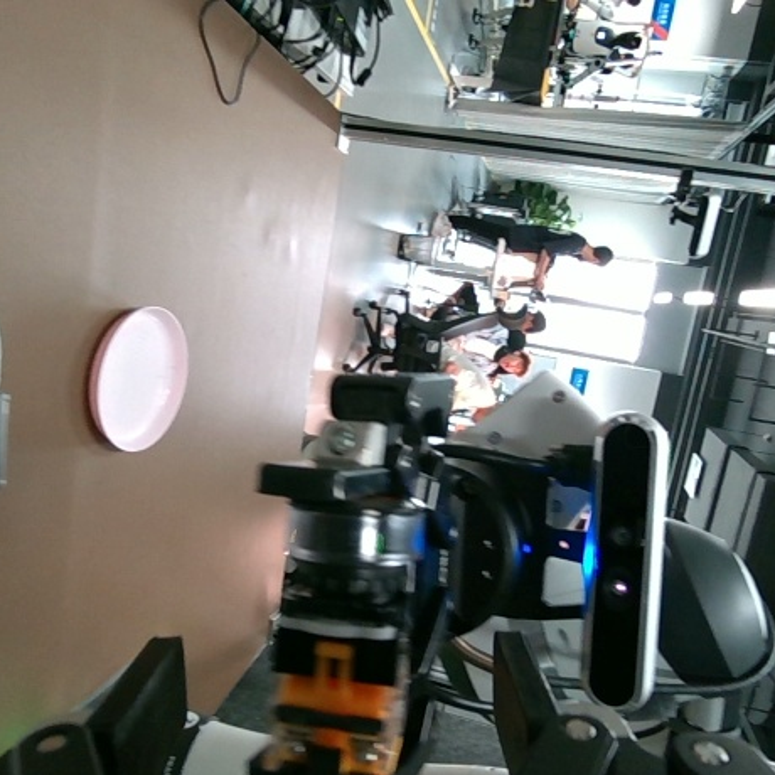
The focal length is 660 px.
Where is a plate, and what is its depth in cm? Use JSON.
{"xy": [138, 361], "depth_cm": 83.4}
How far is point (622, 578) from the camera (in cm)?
22.1
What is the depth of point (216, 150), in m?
0.93
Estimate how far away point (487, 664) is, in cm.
26.2
